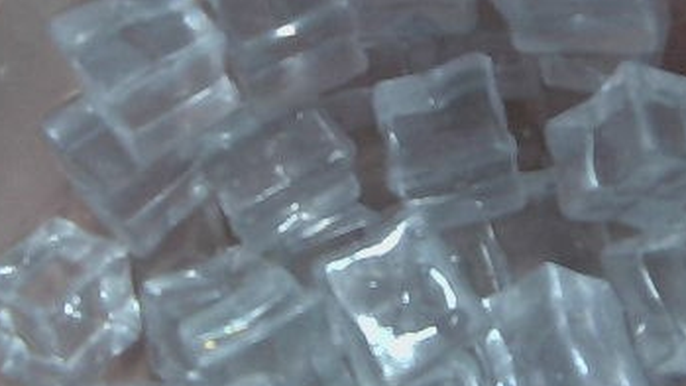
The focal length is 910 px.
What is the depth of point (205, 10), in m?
0.154
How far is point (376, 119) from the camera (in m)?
0.165
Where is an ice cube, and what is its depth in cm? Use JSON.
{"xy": [59, 298], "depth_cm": 16.8}
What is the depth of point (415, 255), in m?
0.160
